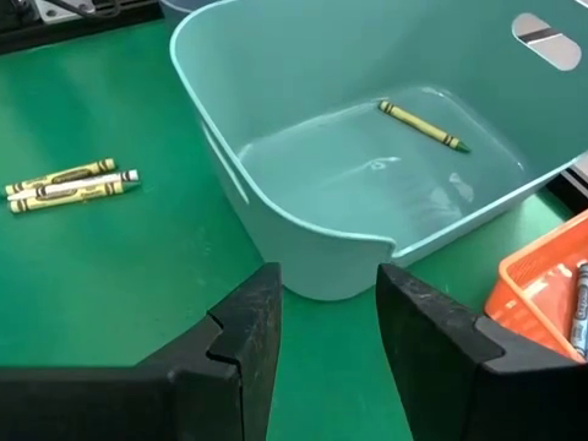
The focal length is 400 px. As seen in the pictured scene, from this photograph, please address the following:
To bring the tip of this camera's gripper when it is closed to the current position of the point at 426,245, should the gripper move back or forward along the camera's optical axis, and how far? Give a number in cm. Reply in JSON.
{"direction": "forward", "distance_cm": 11.0}

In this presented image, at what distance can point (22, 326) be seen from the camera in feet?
0.820

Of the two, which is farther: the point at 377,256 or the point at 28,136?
the point at 28,136

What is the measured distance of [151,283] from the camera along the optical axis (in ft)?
0.886

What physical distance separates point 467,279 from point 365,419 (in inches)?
4.78

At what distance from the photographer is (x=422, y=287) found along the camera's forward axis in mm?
89

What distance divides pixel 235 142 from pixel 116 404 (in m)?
0.299

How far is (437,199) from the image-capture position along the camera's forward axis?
318 millimetres

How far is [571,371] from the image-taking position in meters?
0.043

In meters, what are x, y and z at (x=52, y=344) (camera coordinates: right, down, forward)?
(-0.148, 0.076, 0.245)

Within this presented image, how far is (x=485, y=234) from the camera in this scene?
0.304 m

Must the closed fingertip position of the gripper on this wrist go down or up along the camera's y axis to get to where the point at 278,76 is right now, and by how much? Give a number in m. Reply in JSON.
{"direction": "up", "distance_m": 0.127}

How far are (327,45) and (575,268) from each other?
0.249 m

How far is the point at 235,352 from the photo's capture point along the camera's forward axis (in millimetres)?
62

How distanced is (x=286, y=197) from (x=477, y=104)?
20.1cm

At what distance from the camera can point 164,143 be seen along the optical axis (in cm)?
34.0

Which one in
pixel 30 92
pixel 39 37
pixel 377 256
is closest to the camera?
pixel 377 256

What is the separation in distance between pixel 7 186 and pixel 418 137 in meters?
0.334

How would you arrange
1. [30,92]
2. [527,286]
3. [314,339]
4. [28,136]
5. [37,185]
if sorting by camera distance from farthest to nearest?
[30,92] → [28,136] → [37,185] → [527,286] → [314,339]

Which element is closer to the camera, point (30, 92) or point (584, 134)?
point (584, 134)

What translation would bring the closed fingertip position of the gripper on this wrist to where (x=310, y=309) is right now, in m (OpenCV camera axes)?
(-0.001, 0.041, 0.156)

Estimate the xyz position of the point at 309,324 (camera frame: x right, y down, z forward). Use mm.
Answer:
(10, 67, 260)

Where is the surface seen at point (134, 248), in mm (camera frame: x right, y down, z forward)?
(-113, 19, 284)

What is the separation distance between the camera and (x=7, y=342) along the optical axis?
244 mm

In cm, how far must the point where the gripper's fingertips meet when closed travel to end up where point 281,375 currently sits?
15.4

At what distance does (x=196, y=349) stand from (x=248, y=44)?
25.0 centimetres

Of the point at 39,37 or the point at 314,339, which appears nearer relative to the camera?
the point at 314,339
